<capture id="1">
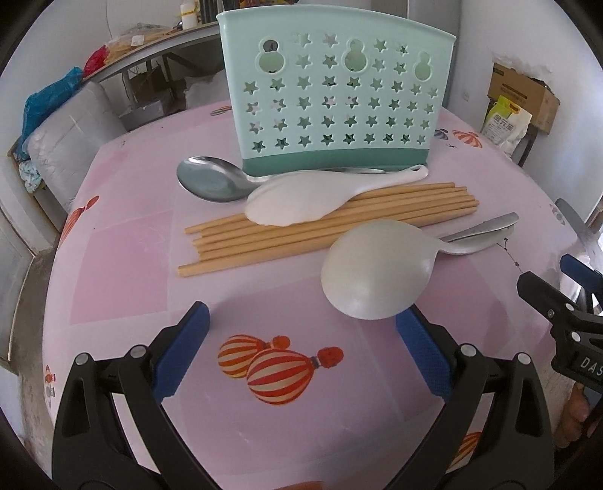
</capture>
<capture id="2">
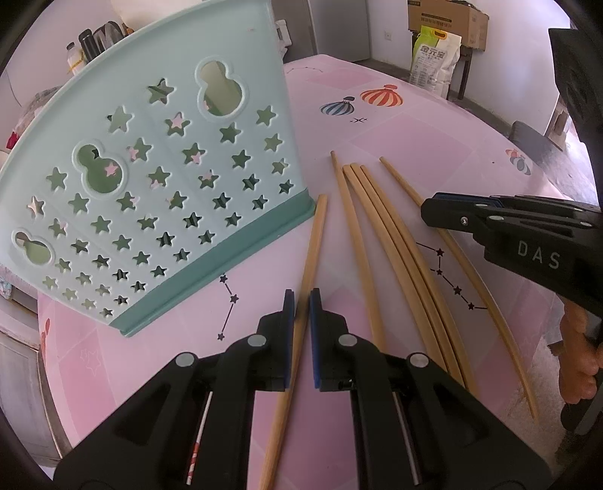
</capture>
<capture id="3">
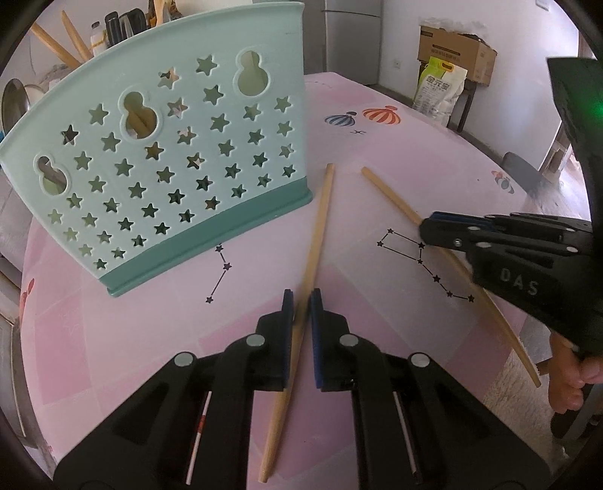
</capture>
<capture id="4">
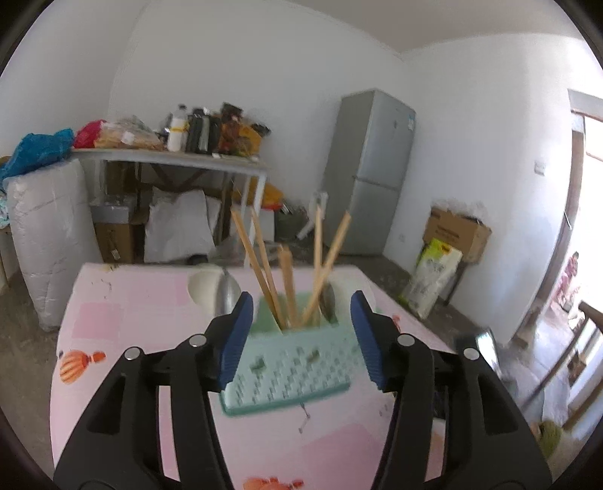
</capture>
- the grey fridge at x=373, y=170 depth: 2029mm
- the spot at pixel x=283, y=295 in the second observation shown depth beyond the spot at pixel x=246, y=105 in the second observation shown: 55mm
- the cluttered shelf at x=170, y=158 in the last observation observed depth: 862mm
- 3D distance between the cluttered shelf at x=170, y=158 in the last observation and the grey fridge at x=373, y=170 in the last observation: 1732mm
